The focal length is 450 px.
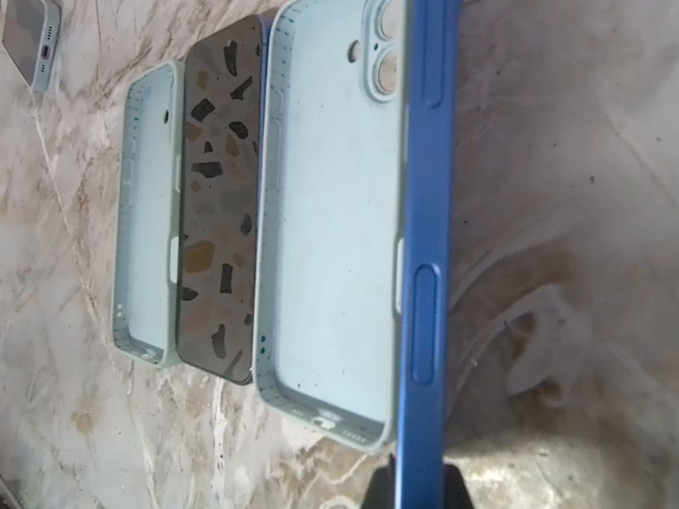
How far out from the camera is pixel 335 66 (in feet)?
0.564

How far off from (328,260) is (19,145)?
483 mm

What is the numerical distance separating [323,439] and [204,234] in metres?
0.105

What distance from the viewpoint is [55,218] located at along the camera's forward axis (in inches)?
16.61

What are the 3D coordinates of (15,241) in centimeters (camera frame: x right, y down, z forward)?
(-31.5, -1.5, 51.6)

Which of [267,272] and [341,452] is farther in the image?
[267,272]

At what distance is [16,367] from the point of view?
1.621 feet

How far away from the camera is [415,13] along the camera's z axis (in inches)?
2.73

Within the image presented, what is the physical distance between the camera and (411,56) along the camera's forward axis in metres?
0.069

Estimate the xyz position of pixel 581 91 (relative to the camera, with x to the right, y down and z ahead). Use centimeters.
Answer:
(6.2, -3.9, 10.6)

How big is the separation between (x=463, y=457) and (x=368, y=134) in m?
0.102

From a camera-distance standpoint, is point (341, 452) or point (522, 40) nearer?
point (522, 40)

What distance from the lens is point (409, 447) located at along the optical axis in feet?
0.229

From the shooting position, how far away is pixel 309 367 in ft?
0.586

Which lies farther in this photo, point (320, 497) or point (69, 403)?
point (69, 403)

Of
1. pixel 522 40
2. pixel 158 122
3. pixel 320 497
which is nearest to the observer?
pixel 522 40

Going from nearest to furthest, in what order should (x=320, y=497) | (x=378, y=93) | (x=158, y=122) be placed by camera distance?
(x=378, y=93) → (x=320, y=497) → (x=158, y=122)

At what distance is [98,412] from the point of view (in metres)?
0.337

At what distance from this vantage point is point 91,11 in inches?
14.97

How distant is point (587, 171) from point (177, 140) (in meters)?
0.205

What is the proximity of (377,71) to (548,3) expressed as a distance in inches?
2.39

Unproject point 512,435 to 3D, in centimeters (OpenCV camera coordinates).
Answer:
(4.8, 4.6, 11.9)

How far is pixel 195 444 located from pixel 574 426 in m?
0.191
